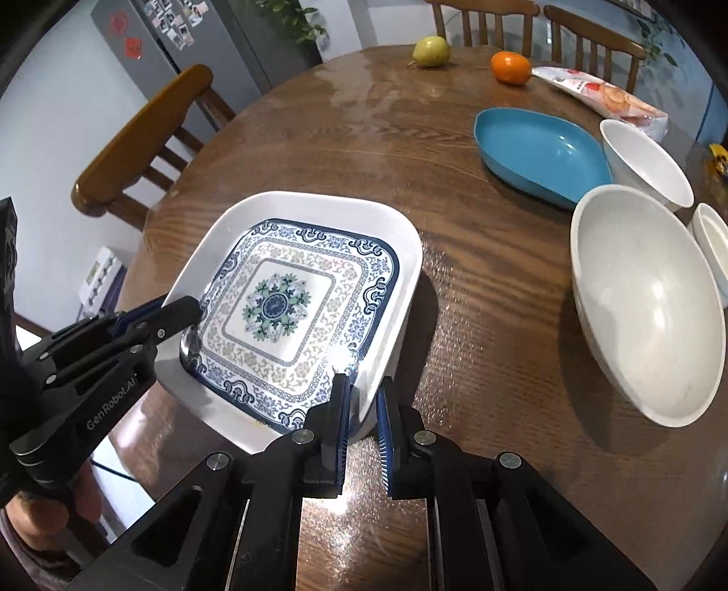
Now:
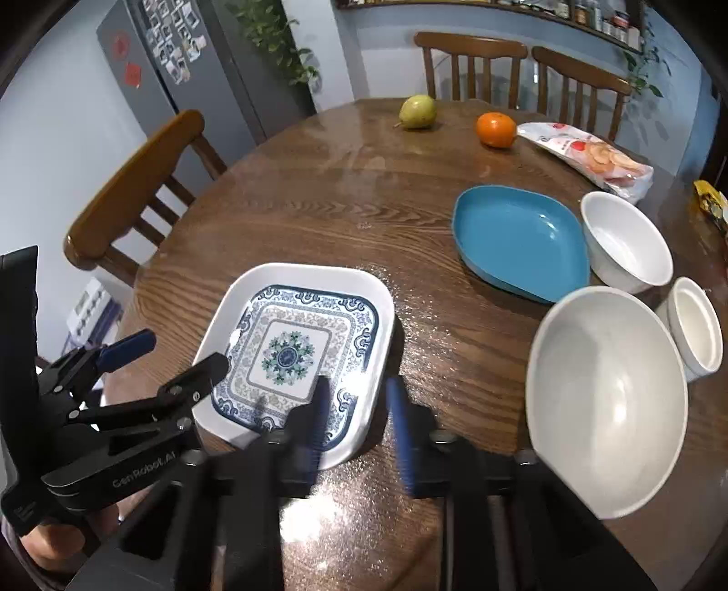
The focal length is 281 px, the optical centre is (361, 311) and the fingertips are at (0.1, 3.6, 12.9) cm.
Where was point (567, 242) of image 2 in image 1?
[589, 162]
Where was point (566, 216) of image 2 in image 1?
[585, 139]
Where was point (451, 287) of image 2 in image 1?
[476, 192]
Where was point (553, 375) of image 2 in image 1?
[590, 275]
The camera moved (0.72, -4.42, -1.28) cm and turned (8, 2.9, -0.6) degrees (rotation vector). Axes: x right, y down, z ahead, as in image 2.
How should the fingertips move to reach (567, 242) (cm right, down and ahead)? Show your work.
Same point in image 1: (589, 162)
Lens distortion: too large to triangulate
Depth by eye ≈ 20.5 cm
Right of the camera ≈ 19.1 cm
Down from the camera ≈ -6.4 cm
From the fingertips = (right, down, depth) − fingertips = (19.1, -6.4, 20.5) − (0.1, 3.6, 12.9) = (19.0, -10.0, 7.6) cm
Between the fingers? no
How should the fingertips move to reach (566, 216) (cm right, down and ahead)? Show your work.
Same point in image 1: (585, 139)
Lens distortion: too large to triangulate
Depth by eye ≈ 20.5 cm
Right of the camera ≈ 19.6 cm
Down from the camera ≈ -9.1 cm
From the fingertips = (right, down, depth) − fingertips = (19.6, -9.1, 20.5) − (0.1, 3.6, 12.9) = (19.5, -12.7, 7.6) cm
Between the fingers? no
